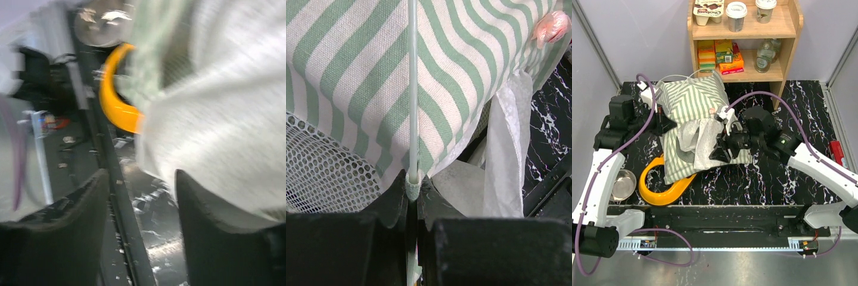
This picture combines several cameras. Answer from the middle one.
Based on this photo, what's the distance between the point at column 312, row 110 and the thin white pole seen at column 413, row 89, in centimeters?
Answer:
about 7.8 centimeters
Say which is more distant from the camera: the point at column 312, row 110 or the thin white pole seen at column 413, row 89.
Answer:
the point at column 312, row 110
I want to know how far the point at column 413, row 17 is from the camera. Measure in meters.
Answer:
about 0.108 meters
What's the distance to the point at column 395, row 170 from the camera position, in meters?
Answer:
about 0.144 meters
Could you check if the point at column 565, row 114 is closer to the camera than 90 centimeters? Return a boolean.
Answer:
true
